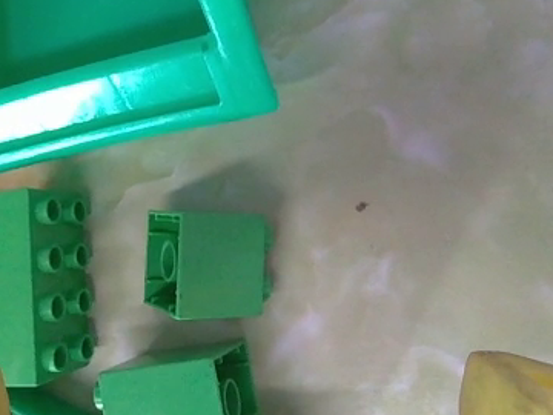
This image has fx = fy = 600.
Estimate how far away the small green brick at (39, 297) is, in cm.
19.5
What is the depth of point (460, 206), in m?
0.182
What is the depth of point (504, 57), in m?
0.182
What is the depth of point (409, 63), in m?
0.192
